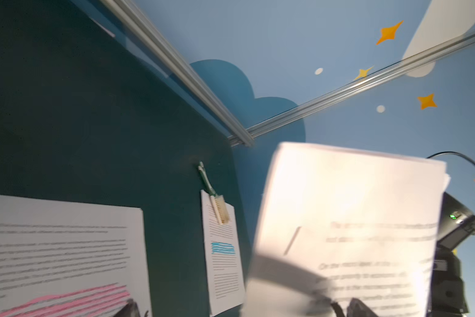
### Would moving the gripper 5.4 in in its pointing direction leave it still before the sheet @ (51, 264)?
no

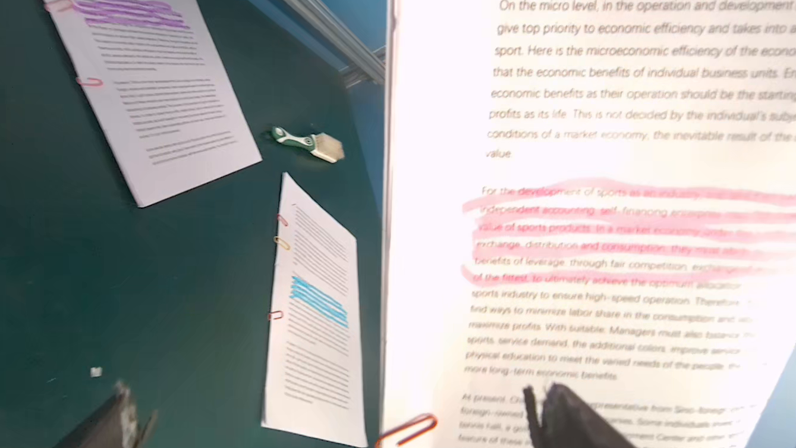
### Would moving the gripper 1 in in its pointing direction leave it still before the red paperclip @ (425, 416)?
yes

